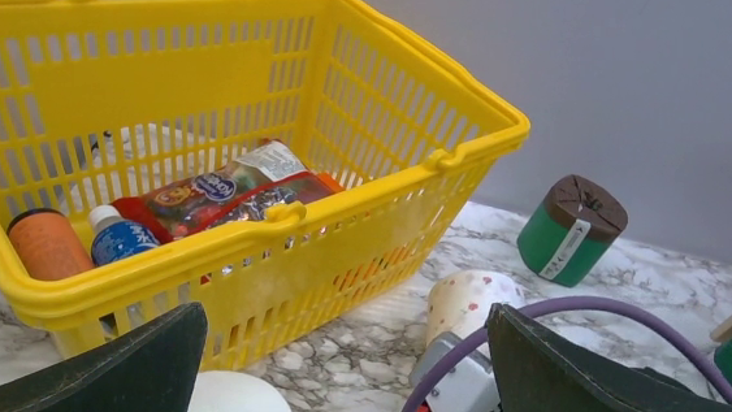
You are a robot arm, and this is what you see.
**Question:** Quick question, how long is the green roll at (x=577, y=221)? Tell me briefly.
**Answer:** The actual length of the green roll at (x=577, y=221) is close to 151 mm.

**Question:** open gripper how much for the green roll at (x=577, y=221)? Tell me briefly.
**Answer:** The green roll at (x=577, y=221) measures 103 mm across.

**Question:** The green roll at (x=577, y=221) and the yellow basket at (x=55, y=66): distance? Tell me briefly.
**Answer:** Straight-line distance, the green roll at (x=577, y=221) to the yellow basket at (x=55, y=66): 592 mm.

**Question:** what is distance of the green roll at (x=577, y=221) to the camera
Tell me briefly.
**Answer:** The green roll at (x=577, y=221) has a depth from the camera of 642 mm.

